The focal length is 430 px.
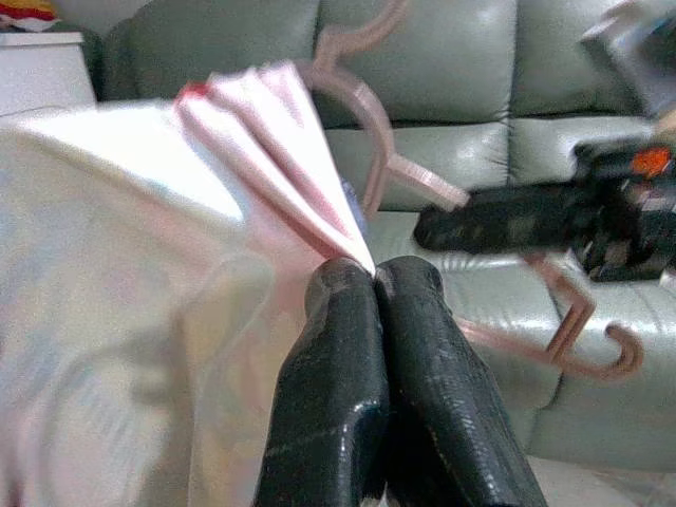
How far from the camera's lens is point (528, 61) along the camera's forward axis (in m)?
0.914

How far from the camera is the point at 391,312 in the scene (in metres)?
0.074

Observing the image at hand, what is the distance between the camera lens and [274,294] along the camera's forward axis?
0.111 meters

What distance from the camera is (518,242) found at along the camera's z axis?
0.179 meters

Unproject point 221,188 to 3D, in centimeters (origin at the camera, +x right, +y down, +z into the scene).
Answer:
(-3.2, -1.7, 11.2)

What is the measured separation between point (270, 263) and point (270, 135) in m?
0.033

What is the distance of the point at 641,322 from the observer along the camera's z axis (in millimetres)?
702

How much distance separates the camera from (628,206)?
152mm

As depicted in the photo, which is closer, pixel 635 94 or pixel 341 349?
pixel 341 349

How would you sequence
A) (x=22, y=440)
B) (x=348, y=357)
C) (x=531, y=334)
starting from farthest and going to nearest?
(x=531, y=334) → (x=22, y=440) → (x=348, y=357)

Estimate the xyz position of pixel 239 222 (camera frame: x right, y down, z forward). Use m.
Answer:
(-0.026, -0.008, 0.111)

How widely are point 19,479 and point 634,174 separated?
317 mm

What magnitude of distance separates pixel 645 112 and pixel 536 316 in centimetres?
62.1

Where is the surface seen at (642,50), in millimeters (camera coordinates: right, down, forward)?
(111, -74, 152)

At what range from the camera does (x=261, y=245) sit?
0.109 metres

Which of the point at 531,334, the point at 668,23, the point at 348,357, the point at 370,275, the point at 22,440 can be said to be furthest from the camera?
the point at 531,334

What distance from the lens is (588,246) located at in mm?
171

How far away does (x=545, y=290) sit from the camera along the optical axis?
2.544ft

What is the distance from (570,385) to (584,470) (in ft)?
1.013

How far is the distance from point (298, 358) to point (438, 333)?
2.2 centimetres

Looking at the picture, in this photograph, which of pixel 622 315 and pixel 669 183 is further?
pixel 622 315
